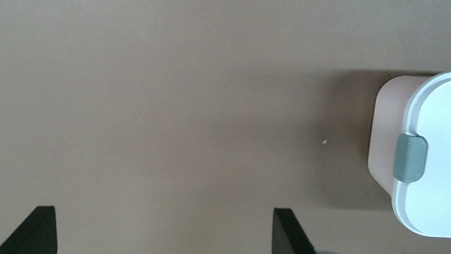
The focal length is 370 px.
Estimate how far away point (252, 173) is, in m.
0.662
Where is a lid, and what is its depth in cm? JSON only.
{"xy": [441, 167], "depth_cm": 49.8}
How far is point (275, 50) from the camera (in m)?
0.624
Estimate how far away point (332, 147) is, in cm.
65.3
